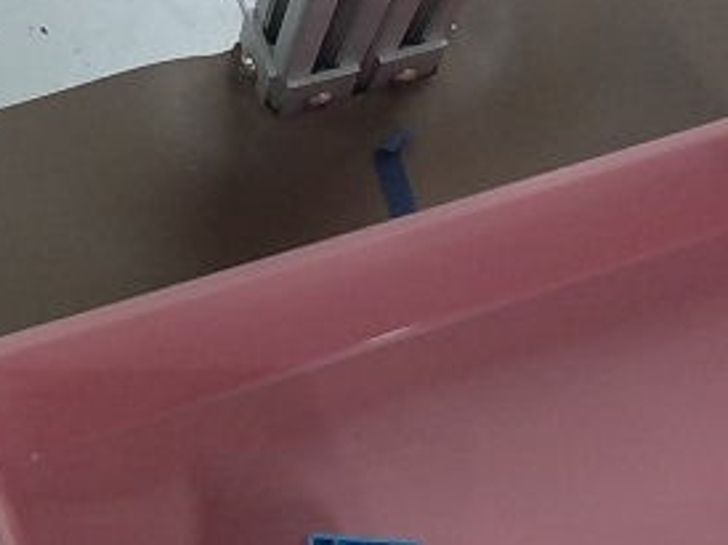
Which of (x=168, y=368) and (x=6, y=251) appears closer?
(x=168, y=368)

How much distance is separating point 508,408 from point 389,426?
4.1 centimetres

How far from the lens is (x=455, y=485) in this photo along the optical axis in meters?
0.40

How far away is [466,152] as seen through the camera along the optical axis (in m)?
0.44

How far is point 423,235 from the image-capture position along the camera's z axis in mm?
321

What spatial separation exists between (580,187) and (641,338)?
0.361 ft

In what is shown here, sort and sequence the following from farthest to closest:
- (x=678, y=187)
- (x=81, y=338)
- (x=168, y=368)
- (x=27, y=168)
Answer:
1. (x=27, y=168)
2. (x=678, y=187)
3. (x=168, y=368)
4. (x=81, y=338)

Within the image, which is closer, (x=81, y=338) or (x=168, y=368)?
(x=81, y=338)

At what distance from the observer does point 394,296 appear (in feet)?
1.20

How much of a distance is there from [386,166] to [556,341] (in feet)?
0.27

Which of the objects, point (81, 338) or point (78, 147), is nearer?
point (81, 338)

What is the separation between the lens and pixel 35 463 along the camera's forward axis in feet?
1.21

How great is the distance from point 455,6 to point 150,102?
0.11m

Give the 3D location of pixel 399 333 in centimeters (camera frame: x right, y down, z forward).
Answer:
(1.2, 2.0, 40.7)

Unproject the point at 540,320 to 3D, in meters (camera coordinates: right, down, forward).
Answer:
(0.059, 0.016, 0.423)

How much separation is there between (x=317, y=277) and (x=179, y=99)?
0.13 metres

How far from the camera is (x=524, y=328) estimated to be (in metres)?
0.42

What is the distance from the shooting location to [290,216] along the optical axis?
41.6cm

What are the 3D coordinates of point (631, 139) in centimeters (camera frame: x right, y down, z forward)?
(9.6, -4.8, 45.5)

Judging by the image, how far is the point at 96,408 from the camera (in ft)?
1.14

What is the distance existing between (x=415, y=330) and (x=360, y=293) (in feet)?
0.22

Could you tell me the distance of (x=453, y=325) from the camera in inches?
16.34

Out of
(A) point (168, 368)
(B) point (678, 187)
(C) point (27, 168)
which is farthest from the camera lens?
(C) point (27, 168)
